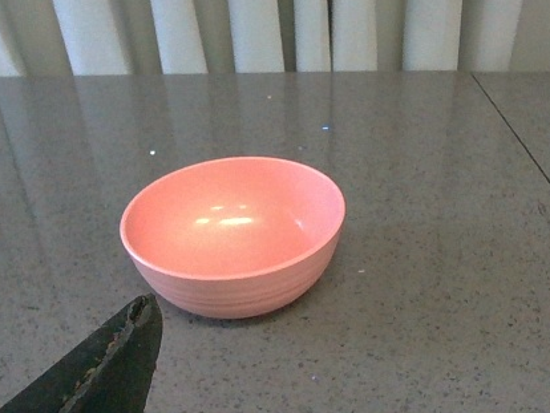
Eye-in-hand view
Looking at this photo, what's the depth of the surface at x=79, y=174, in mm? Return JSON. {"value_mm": 500}
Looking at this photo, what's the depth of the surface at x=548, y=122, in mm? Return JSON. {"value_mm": 543}
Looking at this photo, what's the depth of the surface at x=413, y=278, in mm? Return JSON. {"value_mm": 346}
